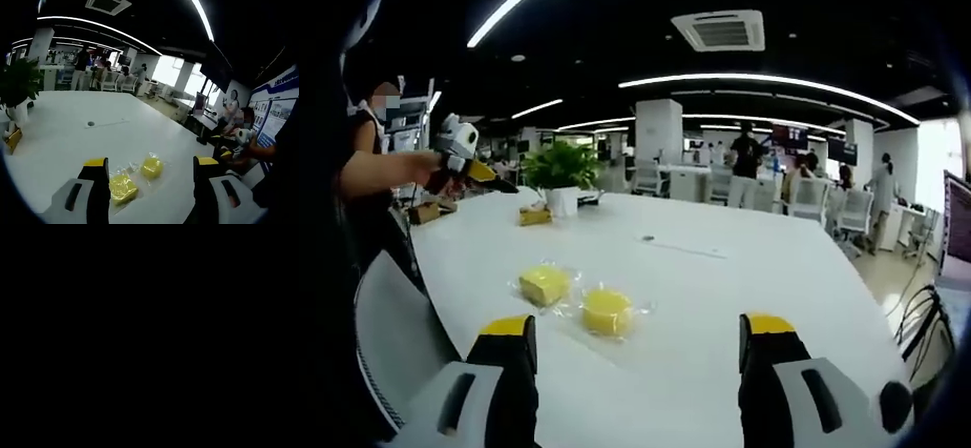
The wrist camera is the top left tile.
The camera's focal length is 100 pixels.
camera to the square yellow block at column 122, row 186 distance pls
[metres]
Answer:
0.205 metres.
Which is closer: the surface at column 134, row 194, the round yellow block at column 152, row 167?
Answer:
The surface at column 134, row 194.
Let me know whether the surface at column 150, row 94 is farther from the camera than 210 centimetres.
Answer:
Yes.
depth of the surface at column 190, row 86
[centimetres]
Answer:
463.3 centimetres.
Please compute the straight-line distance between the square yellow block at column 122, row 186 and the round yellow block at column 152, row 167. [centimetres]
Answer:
13.4 centimetres.
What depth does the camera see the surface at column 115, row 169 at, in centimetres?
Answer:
28.6 centimetres.
